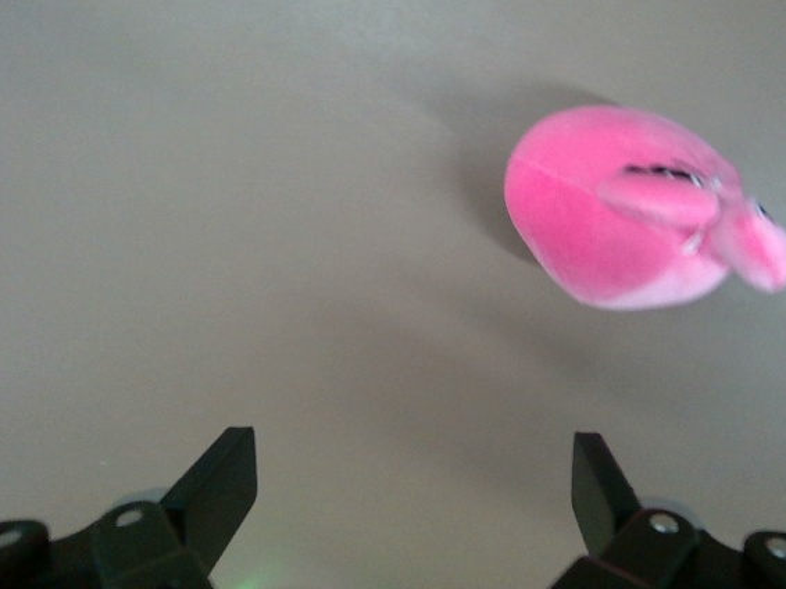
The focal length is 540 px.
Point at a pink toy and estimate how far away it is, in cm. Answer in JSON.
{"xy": [628, 207], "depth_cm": 31.8}
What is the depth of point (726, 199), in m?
0.313
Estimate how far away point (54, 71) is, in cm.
46.5
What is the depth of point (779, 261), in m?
0.302
